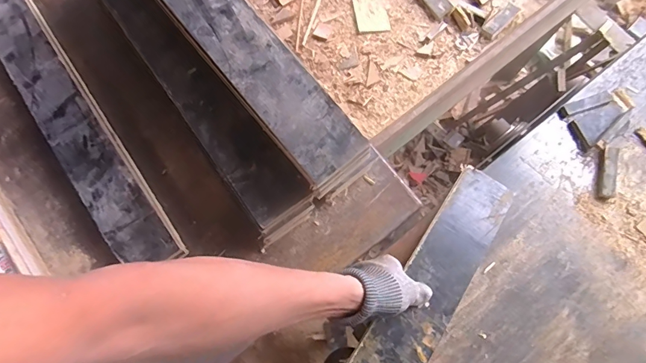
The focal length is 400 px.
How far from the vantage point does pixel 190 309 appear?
308 mm

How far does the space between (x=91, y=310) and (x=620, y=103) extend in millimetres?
758

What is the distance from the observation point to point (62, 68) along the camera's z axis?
0.659 meters

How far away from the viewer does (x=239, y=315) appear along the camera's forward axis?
0.340m

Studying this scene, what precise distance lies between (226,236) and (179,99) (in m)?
0.212

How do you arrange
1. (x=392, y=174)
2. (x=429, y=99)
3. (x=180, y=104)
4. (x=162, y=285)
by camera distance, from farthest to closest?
(x=429, y=99)
(x=392, y=174)
(x=180, y=104)
(x=162, y=285)

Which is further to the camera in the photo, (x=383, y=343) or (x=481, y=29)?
(x=481, y=29)

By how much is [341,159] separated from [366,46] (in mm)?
363

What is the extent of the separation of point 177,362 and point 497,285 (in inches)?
18.69

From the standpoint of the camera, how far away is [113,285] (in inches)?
10.74

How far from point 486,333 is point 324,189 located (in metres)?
0.314

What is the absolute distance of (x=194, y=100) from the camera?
1.882ft

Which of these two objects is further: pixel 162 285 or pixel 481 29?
pixel 481 29

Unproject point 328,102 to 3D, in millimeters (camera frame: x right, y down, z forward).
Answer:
(7, -97, 492)

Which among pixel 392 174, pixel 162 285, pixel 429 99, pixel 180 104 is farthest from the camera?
pixel 429 99

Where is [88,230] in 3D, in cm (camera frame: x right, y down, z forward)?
(-35.1, 7.4, 60.9)

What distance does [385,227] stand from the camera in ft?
2.020

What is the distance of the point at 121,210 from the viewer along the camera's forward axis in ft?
1.962

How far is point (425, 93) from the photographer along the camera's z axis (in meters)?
0.713

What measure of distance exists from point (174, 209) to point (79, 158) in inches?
6.41

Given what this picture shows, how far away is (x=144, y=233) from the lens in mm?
593

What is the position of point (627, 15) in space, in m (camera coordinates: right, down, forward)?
(0.944, -0.514, 1.247)

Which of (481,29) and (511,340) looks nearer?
(511,340)
